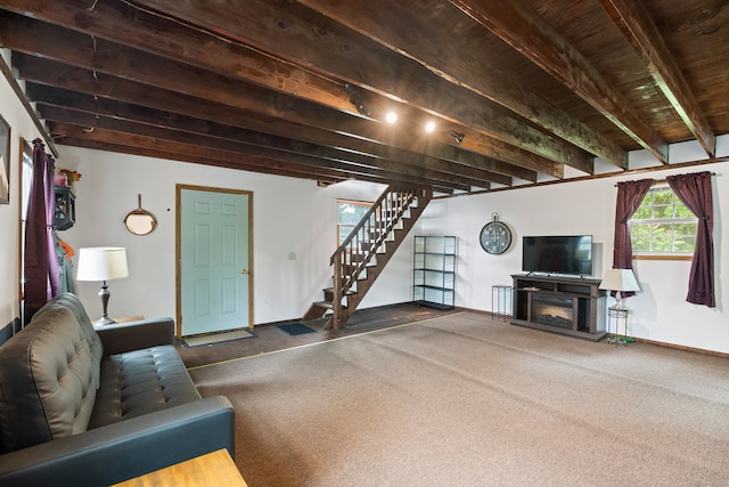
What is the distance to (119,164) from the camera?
4293 millimetres

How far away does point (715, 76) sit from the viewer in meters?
2.69

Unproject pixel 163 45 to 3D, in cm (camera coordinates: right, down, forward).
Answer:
(-108, -106, 186)

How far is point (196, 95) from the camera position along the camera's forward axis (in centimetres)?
240

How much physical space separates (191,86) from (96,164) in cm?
273

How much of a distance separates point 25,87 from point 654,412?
213 inches

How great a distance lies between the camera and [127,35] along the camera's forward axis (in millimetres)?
1766

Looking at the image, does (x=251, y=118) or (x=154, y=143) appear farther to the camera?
(x=154, y=143)

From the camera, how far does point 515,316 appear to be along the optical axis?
5.59 m

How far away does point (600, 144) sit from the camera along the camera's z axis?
3.95m

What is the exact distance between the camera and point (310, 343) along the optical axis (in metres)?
4.57

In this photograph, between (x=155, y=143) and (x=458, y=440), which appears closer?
(x=458, y=440)

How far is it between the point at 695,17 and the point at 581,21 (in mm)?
653

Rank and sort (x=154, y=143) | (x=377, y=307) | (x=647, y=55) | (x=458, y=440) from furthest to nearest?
(x=377, y=307) > (x=154, y=143) > (x=458, y=440) > (x=647, y=55)

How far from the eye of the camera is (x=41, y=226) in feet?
8.11

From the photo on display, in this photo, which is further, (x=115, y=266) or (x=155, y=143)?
(x=155, y=143)

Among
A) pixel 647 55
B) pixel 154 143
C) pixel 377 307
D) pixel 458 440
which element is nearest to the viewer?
pixel 647 55

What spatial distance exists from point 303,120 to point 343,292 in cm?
319

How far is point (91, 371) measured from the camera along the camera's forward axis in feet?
6.63

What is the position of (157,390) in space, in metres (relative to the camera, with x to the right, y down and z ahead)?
(-1.26, 0.89, 2.10)

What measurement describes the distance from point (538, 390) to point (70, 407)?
3.34 m

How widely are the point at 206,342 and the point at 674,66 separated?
5.47 meters

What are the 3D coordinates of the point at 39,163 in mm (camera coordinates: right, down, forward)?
(-2395, -587, 2551)
